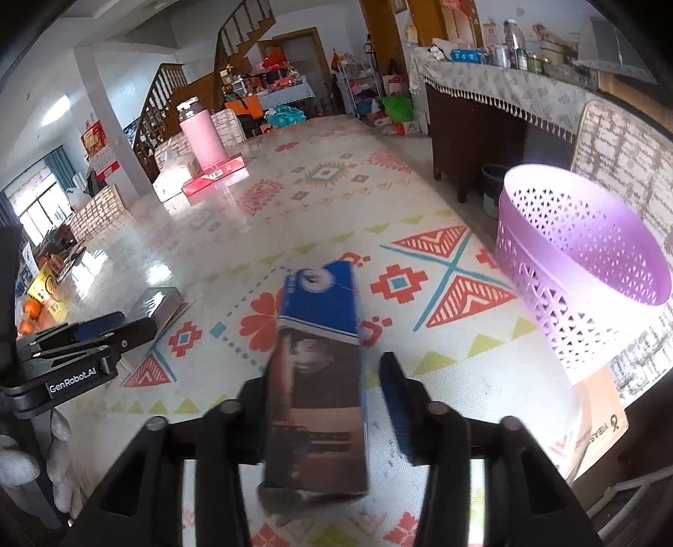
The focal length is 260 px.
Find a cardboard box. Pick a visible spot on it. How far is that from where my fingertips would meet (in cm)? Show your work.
Where the fingertips would meet: pixel (334, 361), depth ≈ 12.9 cm
Cardboard box: pixel (316, 439), depth ≈ 7.3 cm
Forward = object depth - fingertip depth = 7.3 - 12.9 = -5.6 cm
Right of the fingertips ≈ -0.6 cm
Down from the fingertips ≈ 1.1 cm
Total distance = sqrt(forward^2 + right^2 + down^2) = sqrt((-5.6)^2 + (-0.6)^2 + 1.1^2) = 5.7 cm
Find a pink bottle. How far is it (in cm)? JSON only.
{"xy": [197, 126], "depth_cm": 40.7}
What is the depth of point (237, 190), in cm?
35.9
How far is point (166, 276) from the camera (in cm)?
25.3
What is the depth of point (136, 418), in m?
0.140
